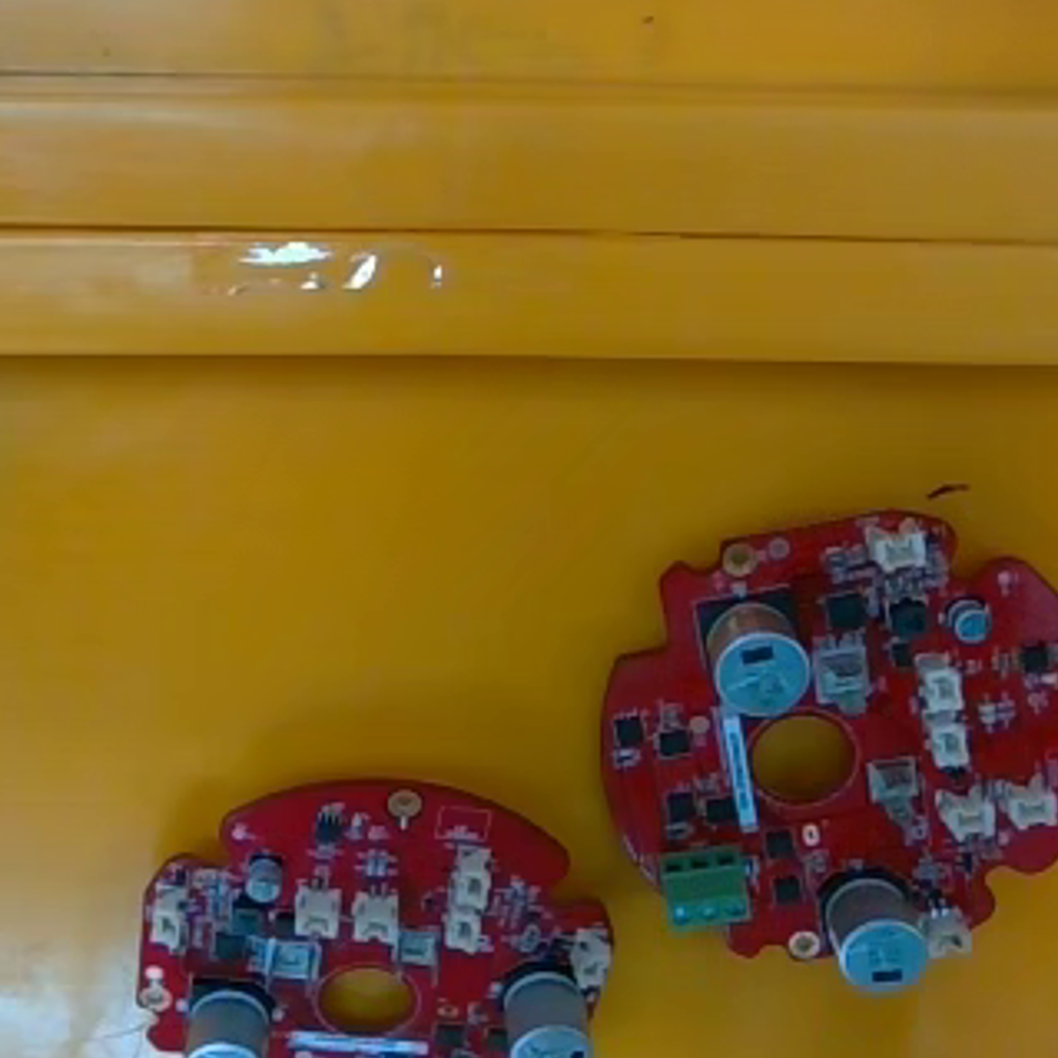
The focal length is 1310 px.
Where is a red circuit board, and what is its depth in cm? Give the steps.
Location: (286, 867)
Edges: (144, 953), (608, 953)
Size in the image = 608 - 144 = 464 px
True size ~ 9.0 cm
Distance = focal length * true size / size in the image = 1310 * 9.0 / 464 = 25.4 cm
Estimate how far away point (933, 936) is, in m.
0.250
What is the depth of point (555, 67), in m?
0.213
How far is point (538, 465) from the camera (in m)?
0.235
